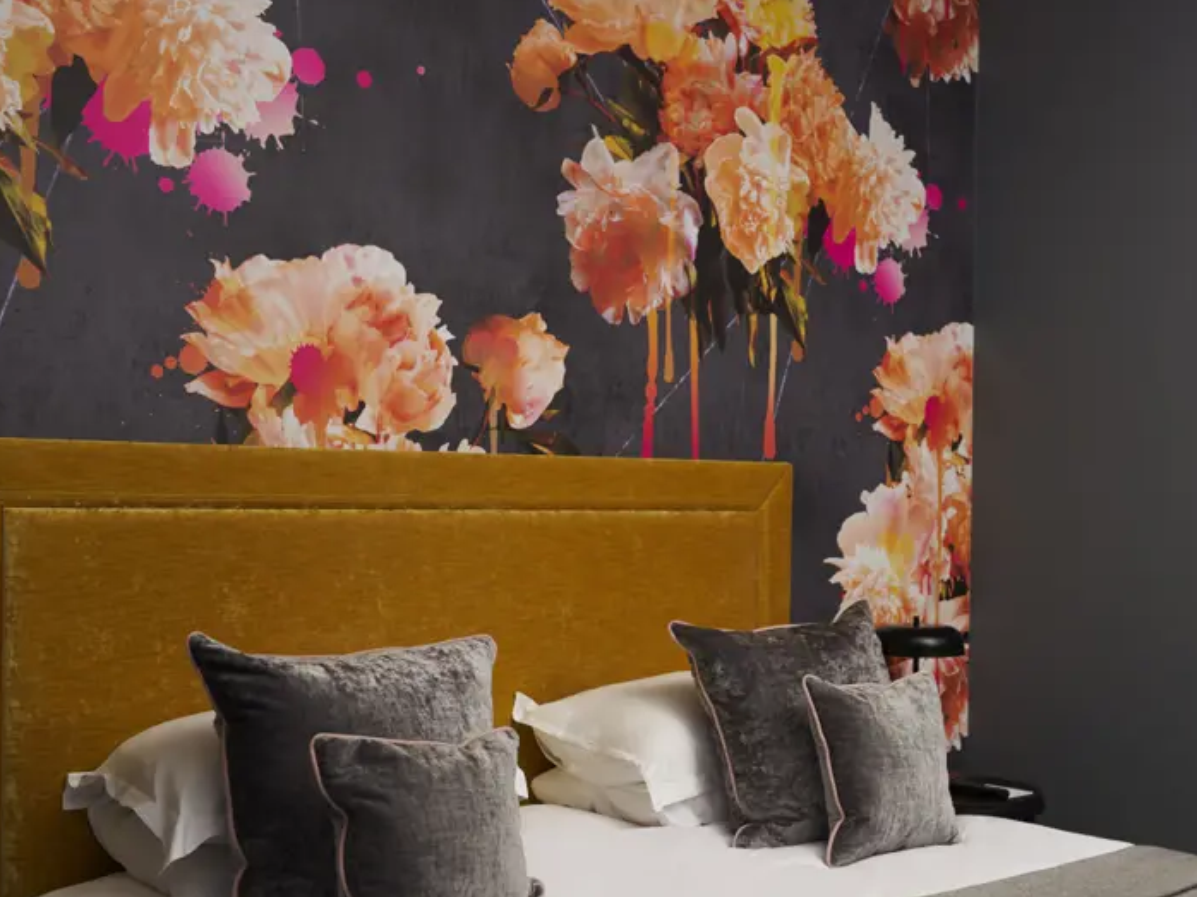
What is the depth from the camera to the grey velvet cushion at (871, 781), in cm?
282.2
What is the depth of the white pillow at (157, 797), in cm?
243.2
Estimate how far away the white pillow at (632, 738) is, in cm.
299.4
